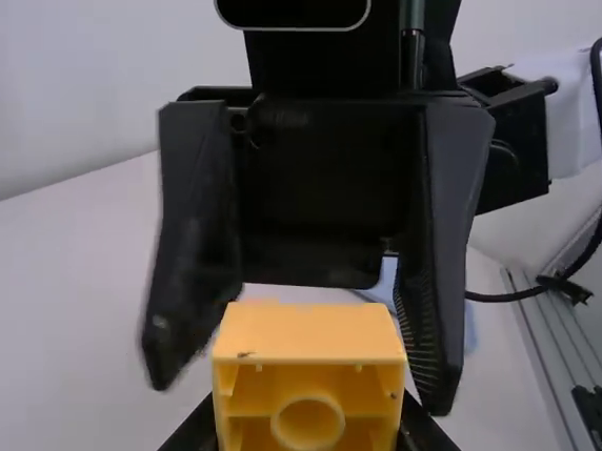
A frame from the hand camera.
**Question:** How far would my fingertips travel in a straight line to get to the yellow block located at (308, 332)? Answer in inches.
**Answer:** 1.1 in.

